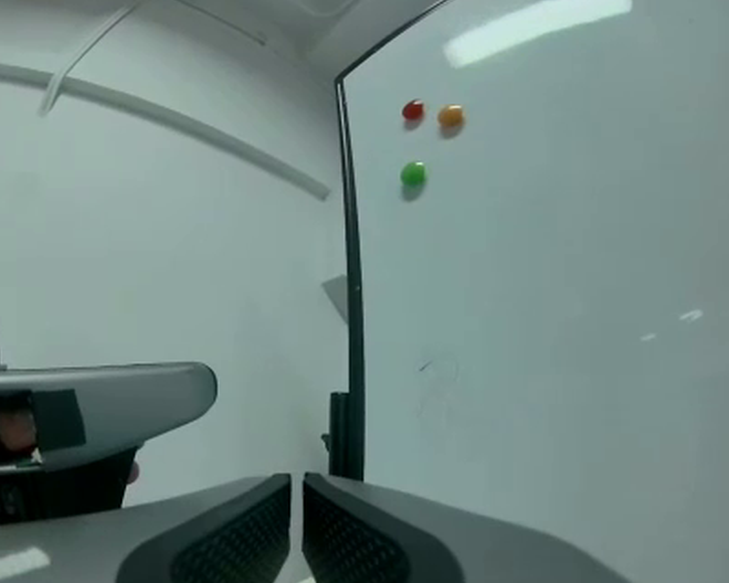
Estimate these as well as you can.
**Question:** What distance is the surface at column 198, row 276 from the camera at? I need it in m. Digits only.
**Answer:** 0.785

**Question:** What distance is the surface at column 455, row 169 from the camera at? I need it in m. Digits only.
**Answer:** 0.274

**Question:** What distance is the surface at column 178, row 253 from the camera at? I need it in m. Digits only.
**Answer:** 0.756

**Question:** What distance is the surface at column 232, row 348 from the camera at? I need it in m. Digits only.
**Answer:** 0.795

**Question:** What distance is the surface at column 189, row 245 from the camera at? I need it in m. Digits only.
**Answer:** 0.793

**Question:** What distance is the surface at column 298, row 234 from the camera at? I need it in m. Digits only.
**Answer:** 1.182

